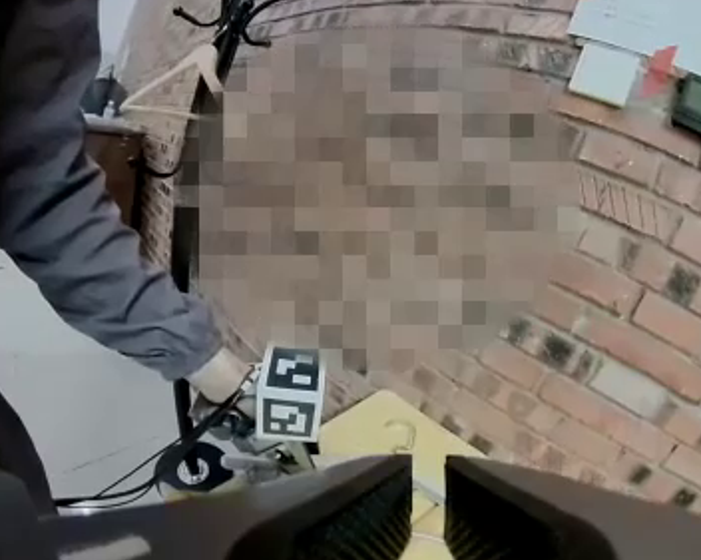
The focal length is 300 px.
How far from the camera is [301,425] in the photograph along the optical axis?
0.302m

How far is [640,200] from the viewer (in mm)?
290

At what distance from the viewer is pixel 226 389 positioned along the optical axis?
1.078 ft

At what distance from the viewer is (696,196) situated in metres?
0.234

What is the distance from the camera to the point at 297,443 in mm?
342

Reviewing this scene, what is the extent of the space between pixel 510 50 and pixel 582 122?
0.573ft

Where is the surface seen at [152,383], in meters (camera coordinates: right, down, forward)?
(-0.975, 0.468, 1.346)

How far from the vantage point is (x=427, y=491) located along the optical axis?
0.391 m

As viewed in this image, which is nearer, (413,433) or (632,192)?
(632,192)

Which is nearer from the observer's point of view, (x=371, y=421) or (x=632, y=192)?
(x=632, y=192)

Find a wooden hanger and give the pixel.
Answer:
[166, 84]

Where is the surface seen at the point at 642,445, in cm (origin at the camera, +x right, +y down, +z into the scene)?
(44.9, 26.1, 29.0)

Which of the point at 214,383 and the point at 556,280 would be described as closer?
the point at 214,383

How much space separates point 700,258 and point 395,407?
1.926ft

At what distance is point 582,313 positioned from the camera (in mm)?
360

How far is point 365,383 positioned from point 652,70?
786 mm

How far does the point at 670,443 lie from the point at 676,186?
0.400m

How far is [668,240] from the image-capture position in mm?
268
